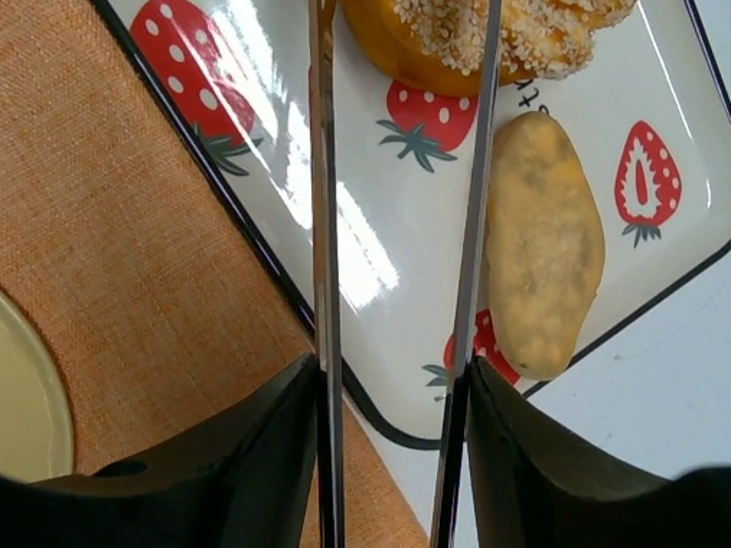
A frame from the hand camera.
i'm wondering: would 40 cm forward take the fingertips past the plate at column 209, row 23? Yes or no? Yes.
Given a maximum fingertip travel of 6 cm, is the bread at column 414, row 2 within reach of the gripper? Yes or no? No.
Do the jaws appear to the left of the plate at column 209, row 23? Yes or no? No.
